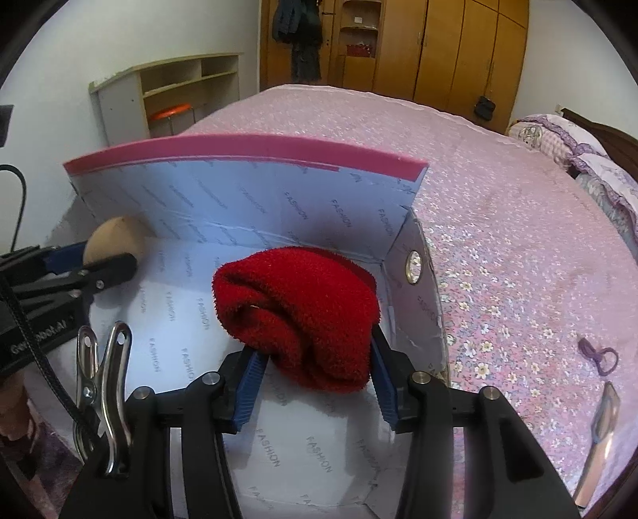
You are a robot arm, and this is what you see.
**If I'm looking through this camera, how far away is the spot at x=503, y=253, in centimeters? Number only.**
21.0

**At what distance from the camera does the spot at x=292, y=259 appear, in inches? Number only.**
4.4

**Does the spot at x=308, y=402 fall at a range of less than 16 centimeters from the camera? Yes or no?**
yes

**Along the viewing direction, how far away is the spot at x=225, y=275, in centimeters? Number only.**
10.8

